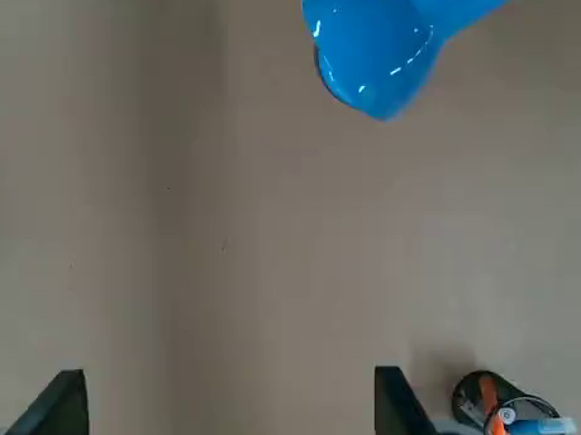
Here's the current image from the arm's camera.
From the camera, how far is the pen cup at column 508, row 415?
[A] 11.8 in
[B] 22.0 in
B
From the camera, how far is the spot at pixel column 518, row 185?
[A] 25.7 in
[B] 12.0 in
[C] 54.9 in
A
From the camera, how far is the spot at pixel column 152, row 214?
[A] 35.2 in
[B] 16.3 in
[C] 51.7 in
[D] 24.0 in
D
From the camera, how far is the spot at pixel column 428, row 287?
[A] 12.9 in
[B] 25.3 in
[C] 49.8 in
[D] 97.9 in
B
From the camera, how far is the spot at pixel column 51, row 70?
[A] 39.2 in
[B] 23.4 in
B
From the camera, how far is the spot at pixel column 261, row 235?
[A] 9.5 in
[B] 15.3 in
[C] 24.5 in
C
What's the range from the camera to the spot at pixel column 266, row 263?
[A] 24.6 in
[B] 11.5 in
A
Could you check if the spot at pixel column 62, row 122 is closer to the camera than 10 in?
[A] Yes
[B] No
B
